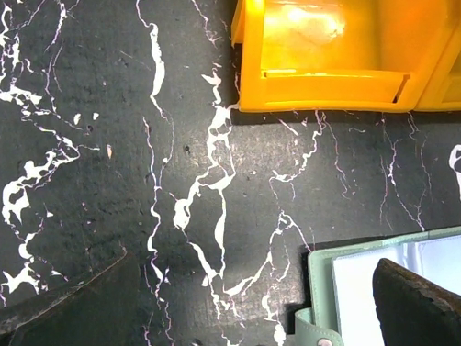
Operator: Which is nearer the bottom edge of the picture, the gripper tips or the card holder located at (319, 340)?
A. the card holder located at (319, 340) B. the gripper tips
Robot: A. the card holder located at (319, 340)
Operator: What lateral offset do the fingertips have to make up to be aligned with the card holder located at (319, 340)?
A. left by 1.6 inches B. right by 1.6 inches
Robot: B. right by 1.6 inches
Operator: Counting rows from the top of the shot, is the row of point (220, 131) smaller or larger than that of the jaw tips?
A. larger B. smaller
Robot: B. smaller
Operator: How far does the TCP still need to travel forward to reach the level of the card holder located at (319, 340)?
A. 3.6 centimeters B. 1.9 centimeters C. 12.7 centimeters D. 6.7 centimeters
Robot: B. 1.9 centimeters
